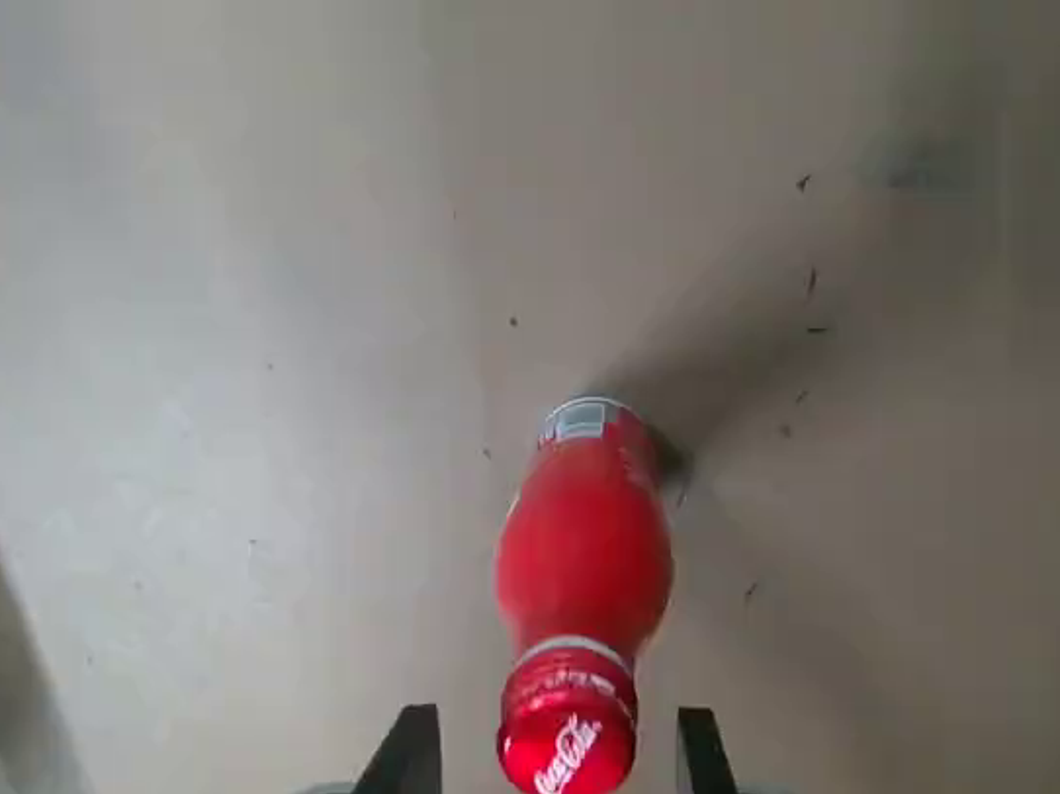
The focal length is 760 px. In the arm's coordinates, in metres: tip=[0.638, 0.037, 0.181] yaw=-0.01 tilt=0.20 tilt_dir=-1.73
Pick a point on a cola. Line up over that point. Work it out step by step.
Cola: at (583, 568)
Where the gripper would land: (561, 737)
Gap right in the image: about 0.003 m
Gap up in the image: about 0.020 m
Image right, in the arm's axes = (cos(yaw), sin(yaw)) = (cos(-0.01), sin(-0.01)) = (1.000, -0.010)
Image up, in the arm's axes = (-sin(yaw), cos(yaw)) = (0.010, 1.000)
Move = gap right * image right + gap up * image up = 0.003 * (1.000, -0.010) + 0.020 * (0.010, 1.000) = (0.003, 0.020) m
Goal = tip + move = (0.638, 0.037) + (0.003, 0.020) = (0.641, 0.057) m
Distance to move = sqrt(0.003^2 + 0.020^2) = 0.02022 m
Lined up to begin with (within 0.02 m)? 0.02022 >= 0.02, so no
